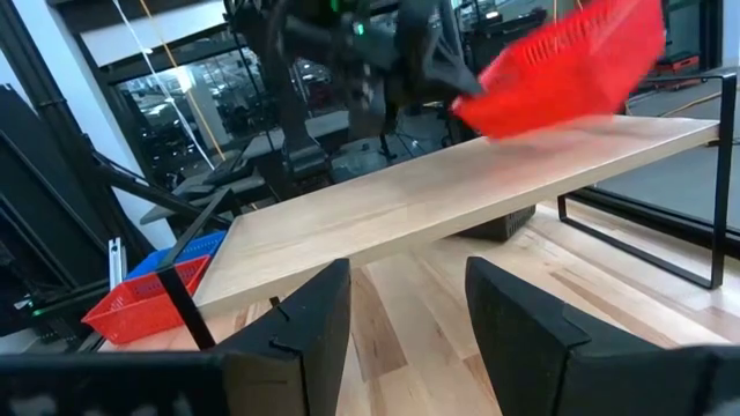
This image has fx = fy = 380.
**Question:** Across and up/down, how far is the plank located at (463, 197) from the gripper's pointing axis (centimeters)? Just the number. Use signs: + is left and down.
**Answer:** [-5.3, 3.6]

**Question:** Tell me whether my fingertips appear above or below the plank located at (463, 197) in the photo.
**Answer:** below

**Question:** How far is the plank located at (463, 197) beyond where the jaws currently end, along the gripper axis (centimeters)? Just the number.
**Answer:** 17.6

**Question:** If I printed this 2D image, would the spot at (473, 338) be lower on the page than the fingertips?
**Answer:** yes

